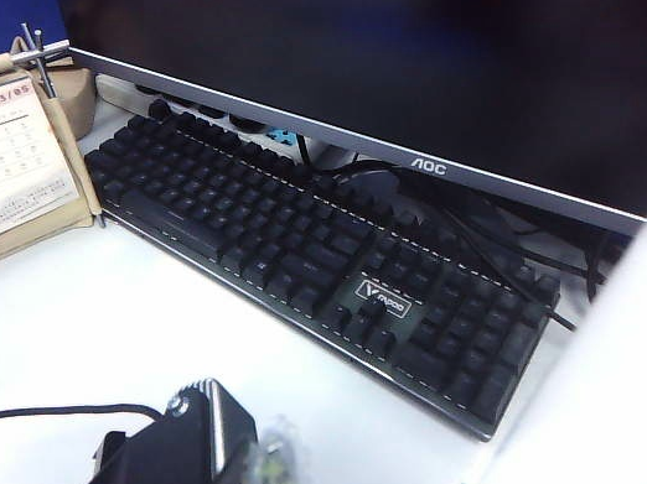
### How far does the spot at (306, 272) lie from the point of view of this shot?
about 45.0 centimetres

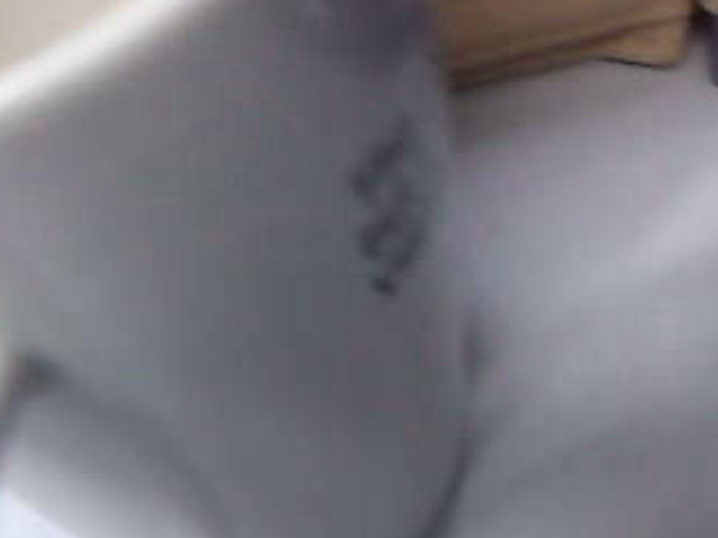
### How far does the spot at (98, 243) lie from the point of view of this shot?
about 7.4 centimetres

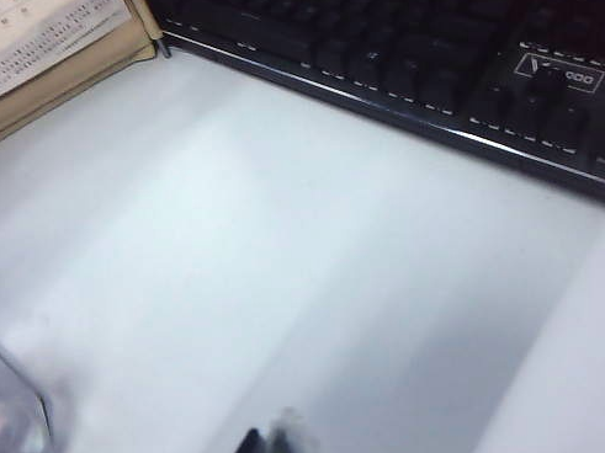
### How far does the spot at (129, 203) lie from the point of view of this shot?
about 34.8 centimetres

